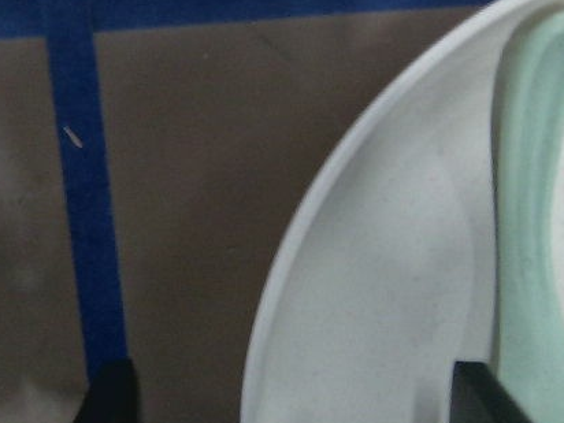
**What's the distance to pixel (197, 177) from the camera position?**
154 millimeters.

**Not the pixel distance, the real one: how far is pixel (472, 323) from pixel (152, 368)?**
89 millimeters.

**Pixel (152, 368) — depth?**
165 millimeters.

